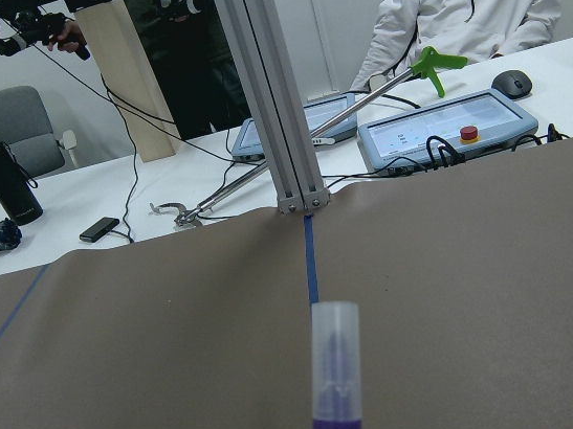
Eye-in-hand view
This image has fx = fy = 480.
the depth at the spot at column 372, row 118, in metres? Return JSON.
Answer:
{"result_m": 1.111}
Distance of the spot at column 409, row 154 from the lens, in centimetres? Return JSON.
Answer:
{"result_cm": 87.1}
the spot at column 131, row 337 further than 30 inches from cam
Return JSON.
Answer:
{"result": false}
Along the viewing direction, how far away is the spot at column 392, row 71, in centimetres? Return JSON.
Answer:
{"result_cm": 181.0}
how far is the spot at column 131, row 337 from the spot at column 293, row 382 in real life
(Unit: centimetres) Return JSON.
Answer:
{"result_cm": 20.7}
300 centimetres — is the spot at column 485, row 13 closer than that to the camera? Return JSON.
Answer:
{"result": true}
